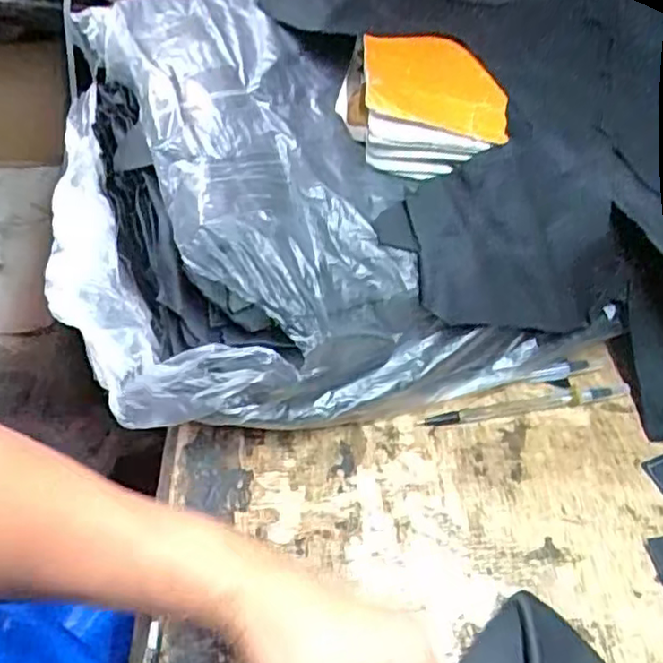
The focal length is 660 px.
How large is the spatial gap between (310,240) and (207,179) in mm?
74

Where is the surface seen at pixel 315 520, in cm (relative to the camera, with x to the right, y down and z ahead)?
(-0.9, 11.1, 39.1)

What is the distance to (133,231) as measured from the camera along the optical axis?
0.49m

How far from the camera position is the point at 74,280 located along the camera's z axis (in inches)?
17.42

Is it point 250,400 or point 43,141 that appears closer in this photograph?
point 250,400

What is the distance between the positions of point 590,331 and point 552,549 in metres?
0.15

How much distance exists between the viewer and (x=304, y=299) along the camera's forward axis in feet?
1.26

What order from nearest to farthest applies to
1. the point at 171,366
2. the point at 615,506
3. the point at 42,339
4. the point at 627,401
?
1. the point at 171,366
2. the point at 615,506
3. the point at 627,401
4. the point at 42,339

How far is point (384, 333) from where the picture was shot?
1.373 ft

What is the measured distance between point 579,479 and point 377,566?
14.7 centimetres

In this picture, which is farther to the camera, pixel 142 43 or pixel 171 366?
pixel 142 43

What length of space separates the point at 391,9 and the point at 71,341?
75.8 cm

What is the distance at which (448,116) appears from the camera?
1.350ft

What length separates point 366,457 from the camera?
1.384 ft

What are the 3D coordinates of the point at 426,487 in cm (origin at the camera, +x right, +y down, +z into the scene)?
(5.9, 9.7, 41.2)

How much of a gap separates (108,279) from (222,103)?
0.14 m

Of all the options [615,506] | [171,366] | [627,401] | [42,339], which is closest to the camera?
[171,366]

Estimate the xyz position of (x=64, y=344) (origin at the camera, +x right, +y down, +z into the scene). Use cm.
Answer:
(-42.6, 2.1, 105.7)

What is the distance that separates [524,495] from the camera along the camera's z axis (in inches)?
16.37

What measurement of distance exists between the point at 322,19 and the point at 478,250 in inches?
8.46

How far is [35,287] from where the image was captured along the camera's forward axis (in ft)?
3.45

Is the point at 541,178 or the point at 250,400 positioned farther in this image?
the point at 541,178

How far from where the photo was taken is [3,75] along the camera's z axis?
1.01 metres
